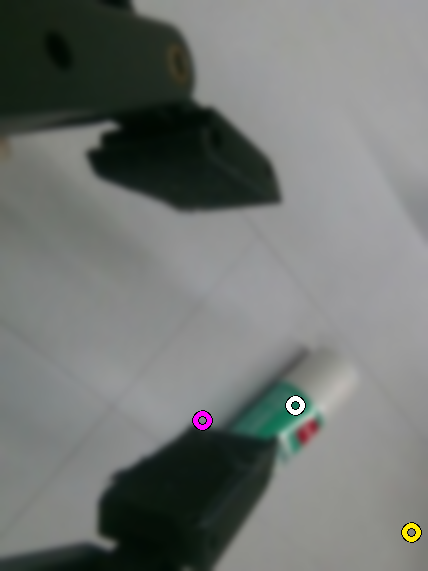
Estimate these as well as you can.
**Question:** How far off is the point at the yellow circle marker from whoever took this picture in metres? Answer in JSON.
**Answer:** {"value_m": 0.226}

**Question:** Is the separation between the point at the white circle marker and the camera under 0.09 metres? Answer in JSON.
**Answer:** {"value": false}

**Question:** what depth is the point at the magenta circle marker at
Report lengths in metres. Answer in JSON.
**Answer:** {"value_m": 0.159}

